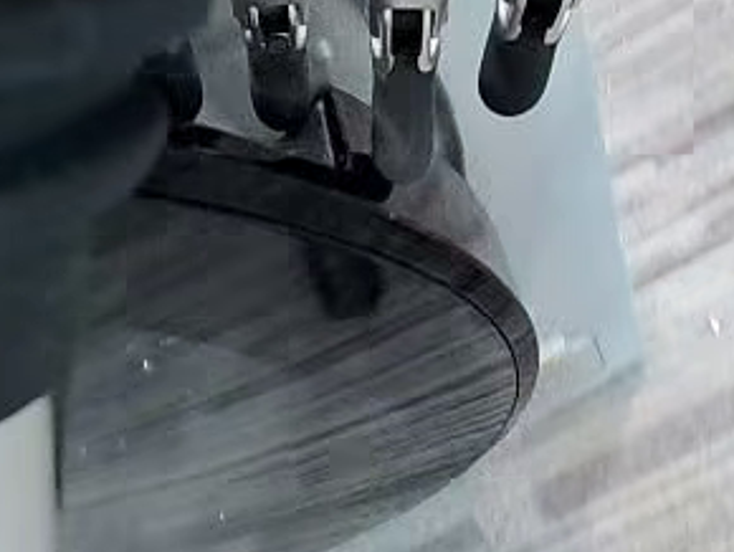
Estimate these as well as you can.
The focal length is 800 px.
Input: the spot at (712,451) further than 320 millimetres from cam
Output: Yes.
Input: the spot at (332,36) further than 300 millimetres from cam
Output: No.
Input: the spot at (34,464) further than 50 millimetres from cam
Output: Yes.
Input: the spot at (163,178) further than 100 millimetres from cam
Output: Yes.
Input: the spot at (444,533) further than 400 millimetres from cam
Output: Yes.
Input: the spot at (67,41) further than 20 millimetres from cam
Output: Yes.
